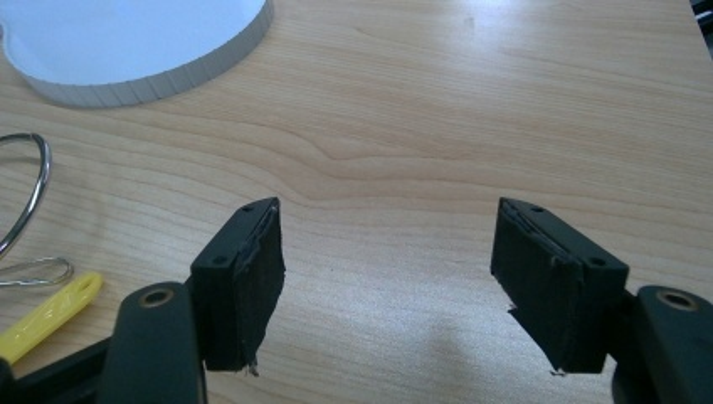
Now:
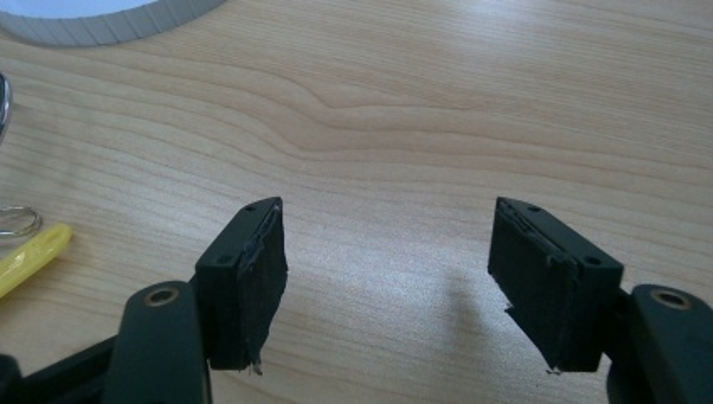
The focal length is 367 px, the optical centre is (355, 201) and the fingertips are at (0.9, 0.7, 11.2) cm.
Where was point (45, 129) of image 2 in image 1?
[76, 184]
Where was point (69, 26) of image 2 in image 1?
[98, 90]
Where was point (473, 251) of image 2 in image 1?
[467, 288]
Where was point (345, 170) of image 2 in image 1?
[348, 217]
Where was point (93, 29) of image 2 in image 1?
[119, 92]
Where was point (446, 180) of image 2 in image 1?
[439, 224]
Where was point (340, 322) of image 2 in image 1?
[348, 357]
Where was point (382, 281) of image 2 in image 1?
[385, 319]
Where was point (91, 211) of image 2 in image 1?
[118, 259]
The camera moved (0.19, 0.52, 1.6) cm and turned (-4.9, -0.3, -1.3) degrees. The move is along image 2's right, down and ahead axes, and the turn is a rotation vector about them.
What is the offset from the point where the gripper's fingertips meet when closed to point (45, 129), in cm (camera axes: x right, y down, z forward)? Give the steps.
Match in image 1: (76, 184)
Lens distortion: small
Without the rotation = (76, 184) rotated by (4.9, 0.3, 1.3) degrees = (78, 146)
Disparity in x = 78 - 45 = 33 px
Pixels from centre = 78 - 355 = -277 px
Depth = (focal length * move right - pixels from centre * move ahead) / disparity = (367 * 0.19 - (-277) * 1.6) / 33 = (69.73 - (-443.2)) / 33 = 512.93 / 33 = 15.5 cm
Right of the camera: about -13.3 cm
Down from the camera: about -3.1 cm
Offset = (right, down, depth) - fingertips = (-13.3, -3.1, 15.5) - (0.9, 0.7, 11.2) = (-14.2, -3.8, 4.3) cm
Between the fingers? no
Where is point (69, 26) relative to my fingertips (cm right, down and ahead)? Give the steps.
Match in image 1: (98, 90)
Lens distortion: small
Without the rotation = (98, 90) rotated by (4.9, 0.3, 1.3) degrees = (96, 49)
Disparity in x = 96 - 69 = 27 px
Pixels from centre = 96 - 355 = -259 px
Depth = (focal length * move right - pixels from centre * move ahead) / disparity = (367 * 0.19 - (-259) * 1.6) / 27 = (69.73 - (-414.4)) / 27 = 484.13 / 27 = 17.9 cm
Right of the camera: about -14.1 cm
Down from the camera: about -8.6 cm
Offset = (right, down, depth) - fingertips = (-14.1, -8.6, 17.9) - (0.9, 0.7, 11.2) = (-15.0, -9.3, 6.7) cm
Between the fingers? no
